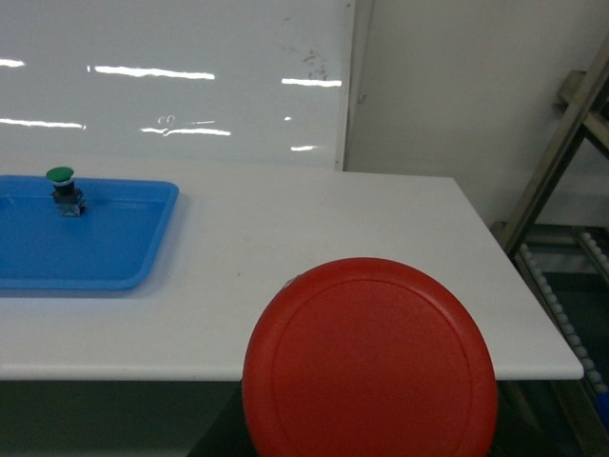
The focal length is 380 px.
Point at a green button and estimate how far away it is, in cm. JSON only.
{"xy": [62, 173], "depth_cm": 57.7}
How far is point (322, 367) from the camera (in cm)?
6.6
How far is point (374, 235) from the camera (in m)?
0.68
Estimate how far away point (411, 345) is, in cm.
6.7
